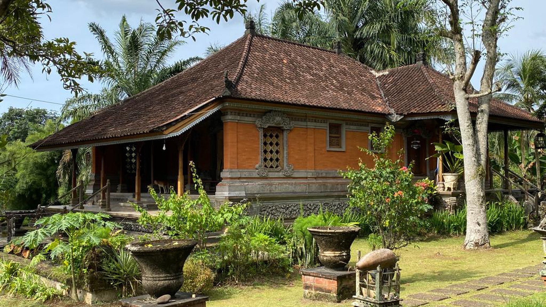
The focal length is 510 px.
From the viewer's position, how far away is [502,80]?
93.6 feet

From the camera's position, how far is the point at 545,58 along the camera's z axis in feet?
84.0

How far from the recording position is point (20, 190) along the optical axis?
93.8 ft

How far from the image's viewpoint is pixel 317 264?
32.8ft

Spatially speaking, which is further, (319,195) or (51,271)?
(319,195)

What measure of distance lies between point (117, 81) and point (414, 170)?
50.2 ft

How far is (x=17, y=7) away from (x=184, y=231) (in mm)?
4192

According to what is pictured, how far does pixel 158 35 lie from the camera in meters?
6.27

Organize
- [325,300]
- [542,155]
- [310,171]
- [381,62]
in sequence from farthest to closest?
[381,62]
[542,155]
[310,171]
[325,300]

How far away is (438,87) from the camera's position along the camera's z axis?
18.4 m

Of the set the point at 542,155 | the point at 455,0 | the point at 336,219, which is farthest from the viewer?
the point at 542,155

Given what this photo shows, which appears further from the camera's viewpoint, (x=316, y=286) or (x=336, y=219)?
(x=336, y=219)

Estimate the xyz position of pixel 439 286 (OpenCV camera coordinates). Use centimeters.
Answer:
(283, 226, 874)

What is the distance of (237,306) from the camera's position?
25.0 feet

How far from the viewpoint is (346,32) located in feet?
102

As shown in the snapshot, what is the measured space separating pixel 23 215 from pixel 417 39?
22.6 m

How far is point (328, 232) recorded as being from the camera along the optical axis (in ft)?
26.2

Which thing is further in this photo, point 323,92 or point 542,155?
point 542,155

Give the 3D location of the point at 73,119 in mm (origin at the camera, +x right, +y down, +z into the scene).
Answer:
(-10297, -1780, 26516)

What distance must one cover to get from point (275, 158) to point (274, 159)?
0.05 ft

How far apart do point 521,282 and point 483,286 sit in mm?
686

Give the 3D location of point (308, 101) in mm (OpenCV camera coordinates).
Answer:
(1078, -1576, 15562)

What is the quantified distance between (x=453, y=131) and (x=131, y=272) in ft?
35.9
